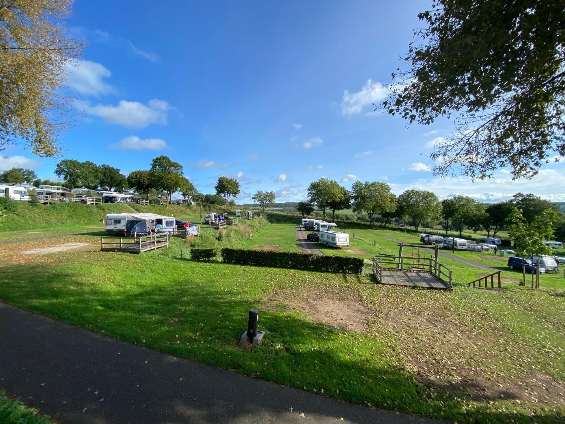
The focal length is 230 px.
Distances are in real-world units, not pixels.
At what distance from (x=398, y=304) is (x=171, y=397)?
8.96 m

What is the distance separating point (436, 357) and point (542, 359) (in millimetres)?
3028

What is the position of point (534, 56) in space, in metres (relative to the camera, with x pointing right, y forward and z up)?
(4.91, 4.40, 3.02)

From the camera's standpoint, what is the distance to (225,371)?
4.25 meters

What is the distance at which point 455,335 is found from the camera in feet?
23.0

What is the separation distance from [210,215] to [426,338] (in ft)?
106

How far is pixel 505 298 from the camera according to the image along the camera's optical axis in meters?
11.6

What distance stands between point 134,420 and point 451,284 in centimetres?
1444

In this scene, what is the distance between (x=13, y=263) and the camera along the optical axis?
11094mm

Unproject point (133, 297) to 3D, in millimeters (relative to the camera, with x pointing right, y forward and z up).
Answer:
(-5248, 7973, -3005)

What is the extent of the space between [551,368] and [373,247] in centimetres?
2775

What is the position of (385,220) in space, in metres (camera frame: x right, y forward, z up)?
(31.93, 69.88, -2.58)

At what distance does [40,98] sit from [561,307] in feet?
75.8

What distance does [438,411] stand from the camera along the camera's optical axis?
3703 mm

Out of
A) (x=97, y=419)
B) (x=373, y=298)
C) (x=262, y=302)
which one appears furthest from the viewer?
(x=373, y=298)

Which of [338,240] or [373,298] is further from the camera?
[338,240]

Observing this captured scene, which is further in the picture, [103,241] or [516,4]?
[103,241]

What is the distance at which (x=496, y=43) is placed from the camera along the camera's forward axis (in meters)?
4.20

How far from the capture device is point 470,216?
52.9m

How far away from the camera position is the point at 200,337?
17.6ft

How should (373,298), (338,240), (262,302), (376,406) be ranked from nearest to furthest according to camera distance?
(376,406)
(262,302)
(373,298)
(338,240)

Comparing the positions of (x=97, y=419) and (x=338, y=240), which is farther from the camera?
(x=338, y=240)

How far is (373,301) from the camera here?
31.8 feet
